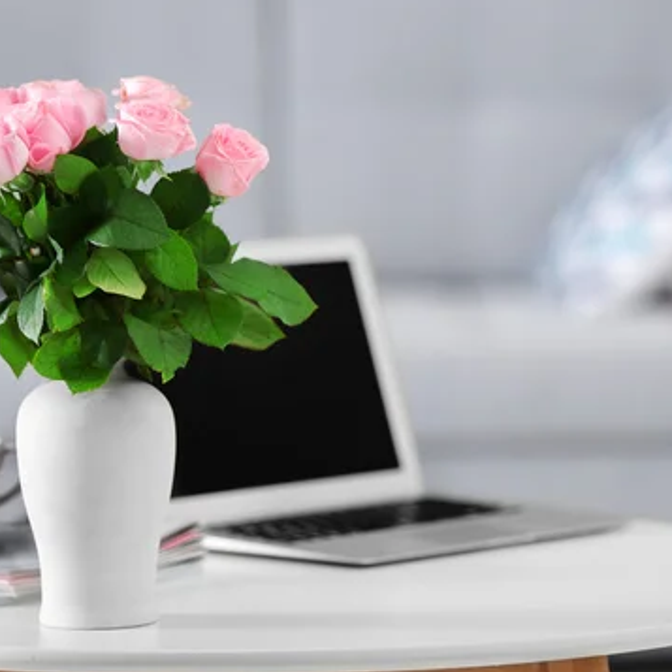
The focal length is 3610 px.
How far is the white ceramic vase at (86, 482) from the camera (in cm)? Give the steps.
Opposite edges: (116, 368), (114, 628)
Actual size ≈ 19.2 cm
Size in the image = √((116 - 114)² + (628 - 368)²) = 260 px
Distance from the camera = focal length · actual size / size in the image = 3610 · 19.2 / 260 = 266.6 cm
